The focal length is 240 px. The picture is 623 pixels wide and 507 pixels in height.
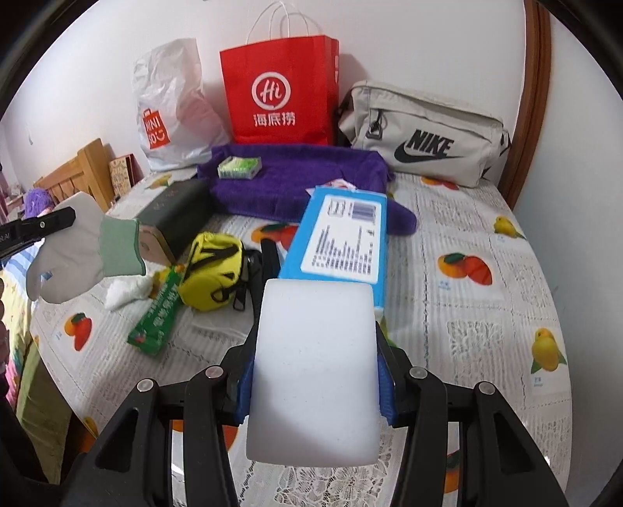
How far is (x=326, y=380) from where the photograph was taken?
0.083 m

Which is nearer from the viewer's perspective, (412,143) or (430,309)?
(430,309)

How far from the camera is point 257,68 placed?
13.75 inches

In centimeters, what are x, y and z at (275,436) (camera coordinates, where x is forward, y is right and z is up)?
(7.1, -1.5, -6.2)

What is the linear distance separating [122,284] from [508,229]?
61.5cm

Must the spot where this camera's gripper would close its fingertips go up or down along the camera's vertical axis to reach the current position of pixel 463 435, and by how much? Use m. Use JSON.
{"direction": "down", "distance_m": 0.022}

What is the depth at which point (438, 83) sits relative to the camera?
0.387m

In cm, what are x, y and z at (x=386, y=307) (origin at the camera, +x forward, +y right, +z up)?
(23.7, 7.2, -4.3)

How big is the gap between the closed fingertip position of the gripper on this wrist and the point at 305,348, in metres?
0.039

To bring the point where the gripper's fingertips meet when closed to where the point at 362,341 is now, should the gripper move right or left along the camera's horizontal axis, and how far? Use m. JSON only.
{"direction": "right", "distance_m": 0.017}

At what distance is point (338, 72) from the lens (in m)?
0.424

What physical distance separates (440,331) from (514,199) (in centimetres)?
56.4

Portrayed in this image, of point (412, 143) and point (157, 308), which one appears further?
point (412, 143)

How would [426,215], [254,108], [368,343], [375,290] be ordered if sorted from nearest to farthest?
1. [368,343]
2. [375,290]
3. [426,215]
4. [254,108]

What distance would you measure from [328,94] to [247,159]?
0.670ft

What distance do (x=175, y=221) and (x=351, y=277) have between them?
0.233 meters

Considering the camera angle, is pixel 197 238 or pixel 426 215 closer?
pixel 197 238

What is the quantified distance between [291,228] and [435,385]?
28.1cm

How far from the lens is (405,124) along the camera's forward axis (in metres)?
0.372

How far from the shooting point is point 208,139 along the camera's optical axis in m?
0.458

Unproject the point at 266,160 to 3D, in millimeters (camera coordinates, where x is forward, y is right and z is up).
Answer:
(466, -105, 222)

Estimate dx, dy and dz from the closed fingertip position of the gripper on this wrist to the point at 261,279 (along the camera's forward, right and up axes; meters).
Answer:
(0.116, -0.059, 0.021)

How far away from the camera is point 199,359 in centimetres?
19.8

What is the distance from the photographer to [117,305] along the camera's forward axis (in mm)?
233

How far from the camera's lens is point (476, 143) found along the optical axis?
354 millimetres

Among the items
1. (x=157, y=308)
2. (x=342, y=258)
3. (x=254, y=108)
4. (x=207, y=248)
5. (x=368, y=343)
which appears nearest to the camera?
(x=368, y=343)

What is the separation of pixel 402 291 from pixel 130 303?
0.334 metres
